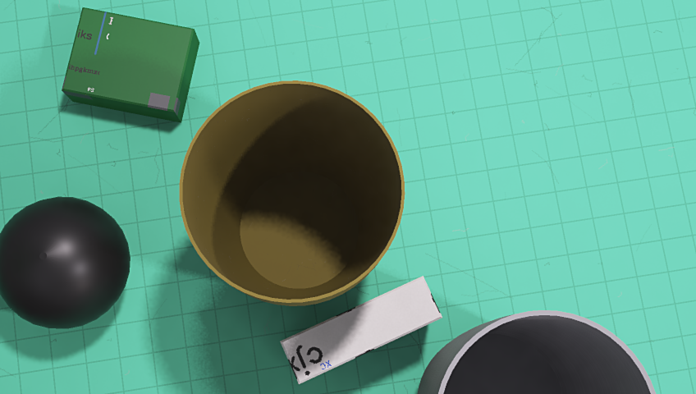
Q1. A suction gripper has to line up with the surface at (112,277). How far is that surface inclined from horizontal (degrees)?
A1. 64 degrees

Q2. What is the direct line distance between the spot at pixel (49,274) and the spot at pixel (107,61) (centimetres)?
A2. 10.6 cm

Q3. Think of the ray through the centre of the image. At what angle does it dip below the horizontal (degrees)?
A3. 80 degrees

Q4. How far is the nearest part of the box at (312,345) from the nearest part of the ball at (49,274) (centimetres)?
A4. 7.2 cm

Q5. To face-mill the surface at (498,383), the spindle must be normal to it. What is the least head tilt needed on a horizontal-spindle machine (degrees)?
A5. 90 degrees

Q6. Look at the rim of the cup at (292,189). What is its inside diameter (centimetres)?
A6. 7.6 cm

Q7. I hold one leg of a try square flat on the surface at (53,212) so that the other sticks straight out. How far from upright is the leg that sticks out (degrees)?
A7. 42 degrees

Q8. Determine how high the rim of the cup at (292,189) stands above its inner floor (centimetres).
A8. 10.9 cm

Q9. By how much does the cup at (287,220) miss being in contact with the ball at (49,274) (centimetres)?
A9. 3.9 cm

